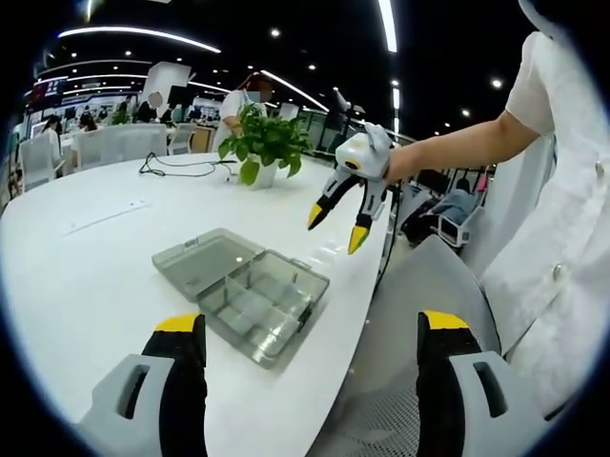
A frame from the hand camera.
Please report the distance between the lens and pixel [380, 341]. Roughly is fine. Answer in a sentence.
The depth at pixel [380, 341] is 10 inches.
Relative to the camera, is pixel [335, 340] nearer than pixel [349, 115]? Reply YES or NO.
YES
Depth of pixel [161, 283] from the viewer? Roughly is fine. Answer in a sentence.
The camera sees pixel [161, 283] at a depth of 9 inches.
